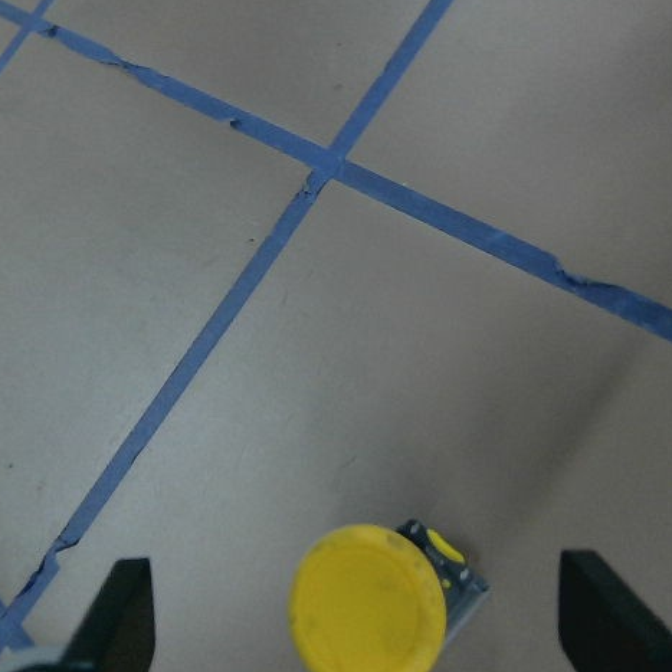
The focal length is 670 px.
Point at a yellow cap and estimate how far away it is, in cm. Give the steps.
Pixel: (367, 609)
Edge pixels: (291, 600), (443, 600)
Size in pixels = 443 - 291 = 152 px
Real size ≈ 3.7 cm
Distance from the camera = focal length * real size / size in pixels = 670 * 3.7 / 152 = 16.3 cm
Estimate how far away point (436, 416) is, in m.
0.24
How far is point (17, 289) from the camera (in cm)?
33.9
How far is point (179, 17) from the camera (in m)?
0.35
